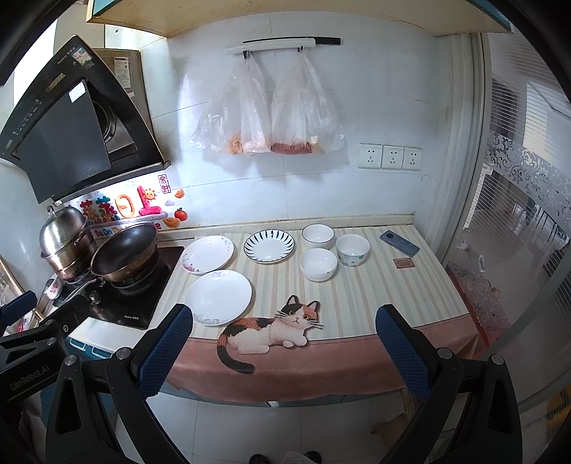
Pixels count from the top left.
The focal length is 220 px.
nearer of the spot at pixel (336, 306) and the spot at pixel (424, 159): spot at pixel (336, 306)
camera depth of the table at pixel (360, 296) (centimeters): 60.1
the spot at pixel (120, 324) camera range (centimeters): 54.0
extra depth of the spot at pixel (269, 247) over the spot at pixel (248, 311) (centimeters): 21.4
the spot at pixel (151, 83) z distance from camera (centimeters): 49.8
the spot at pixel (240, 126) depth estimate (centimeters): 57.5
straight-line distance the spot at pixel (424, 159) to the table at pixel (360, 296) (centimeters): 57.8
